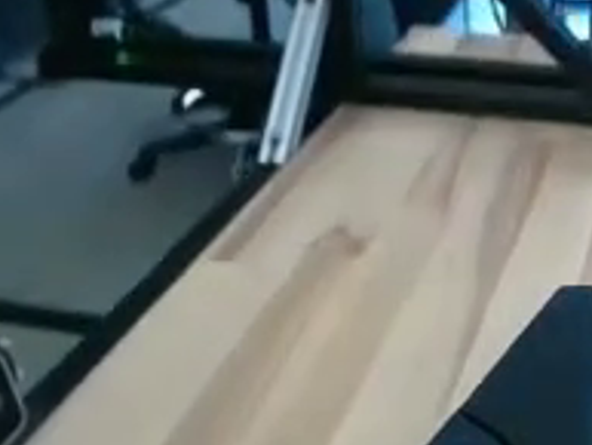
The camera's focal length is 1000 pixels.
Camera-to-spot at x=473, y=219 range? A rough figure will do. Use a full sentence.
The camera's distance to the spot at x=473, y=219 comes out to 64 centimetres.
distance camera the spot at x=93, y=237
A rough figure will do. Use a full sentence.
From where the picture was taken, the spot at x=93, y=237 is about 247 centimetres away.
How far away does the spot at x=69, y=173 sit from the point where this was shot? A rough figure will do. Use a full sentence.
The distance from the camera to the spot at x=69, y=173 is 279 centimetres.
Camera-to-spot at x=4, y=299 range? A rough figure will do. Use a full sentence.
The distance between the lens and the spot at x=4, y=299 is 228 centimetres.
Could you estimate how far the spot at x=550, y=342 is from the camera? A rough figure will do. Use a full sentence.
The distance between the lens and the spot at x=550, y=342 is 9 centimetres.
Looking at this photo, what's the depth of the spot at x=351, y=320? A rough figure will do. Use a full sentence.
The image puts the spot at x=351, y=320 at a depth of 56 centimetres.
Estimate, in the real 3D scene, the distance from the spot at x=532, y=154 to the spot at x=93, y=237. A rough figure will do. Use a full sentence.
From the spot at x=532, y=154 to the spot at x=93, y=237 it is 186 centimetres.
